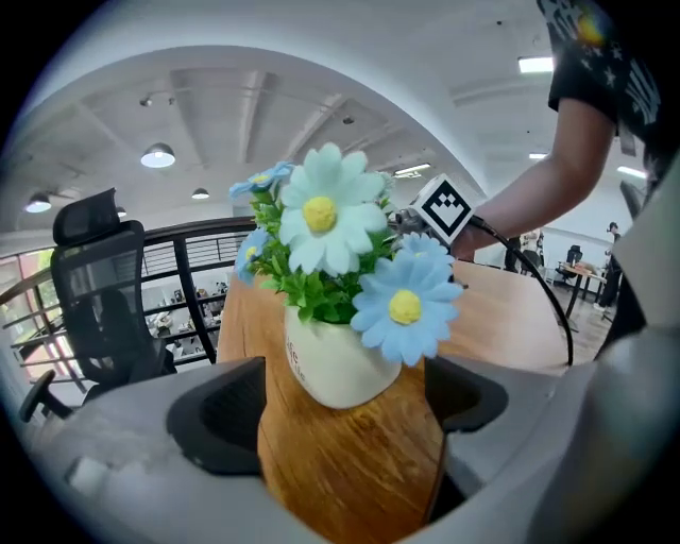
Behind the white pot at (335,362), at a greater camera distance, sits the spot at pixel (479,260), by 389cm.
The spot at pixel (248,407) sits 7cm from the camera.
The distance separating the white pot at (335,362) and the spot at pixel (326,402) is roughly 4cm.
